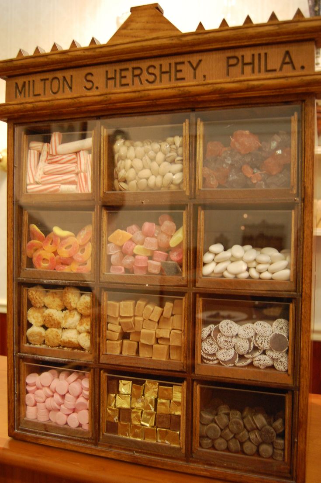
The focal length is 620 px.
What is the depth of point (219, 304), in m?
0.777
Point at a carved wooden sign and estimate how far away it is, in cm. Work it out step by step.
Position in the image: (165, 70)
Opposite edges: (8, 90), (312, 56)
Size in the image = sqrt((312 - 8)**2 + (90 - 56)**2) = 306 px
Physical size ~ 37.4 cm
Distance = focal length * physical size / size in the image = 620 * 37.4 / 306 = 75.8 cm
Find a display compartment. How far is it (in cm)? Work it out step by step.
Position in the image: (248, 153)
Opposite edges: (197, 165), (299, 140)
Size in the image = sqrt((299 - 197)**2 + (165 - 140)**2) = 105 px
Physical size ~ 13.0 cm
Distance = focal length * physical size / size in the image = 620 * 13.0 / 105 = 76.8 cm
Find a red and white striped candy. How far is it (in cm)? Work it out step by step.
Position in the image: (59, 179)
Opposite edges: (40, 179), (76, 179)
Size in the image = 76 - 40 = 36 px
Physical size ~ 4.9 cm
Distance = focal length * physical size / size in the image = 620 * 4.9 / 36 = 84.4 cm
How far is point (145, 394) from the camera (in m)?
0.807
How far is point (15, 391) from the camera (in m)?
0.845
